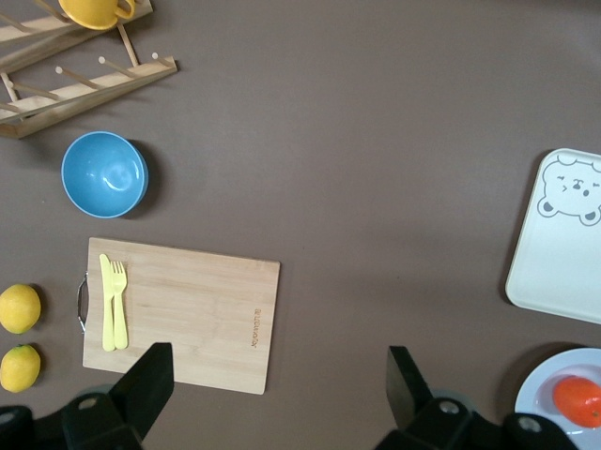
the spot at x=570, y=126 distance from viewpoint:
579 mm.
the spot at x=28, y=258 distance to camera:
639 mm.
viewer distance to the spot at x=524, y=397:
609 mm.
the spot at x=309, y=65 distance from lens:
583 mm.
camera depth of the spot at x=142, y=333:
634 mm.
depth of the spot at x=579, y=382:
596 mm.
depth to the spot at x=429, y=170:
595 mm.
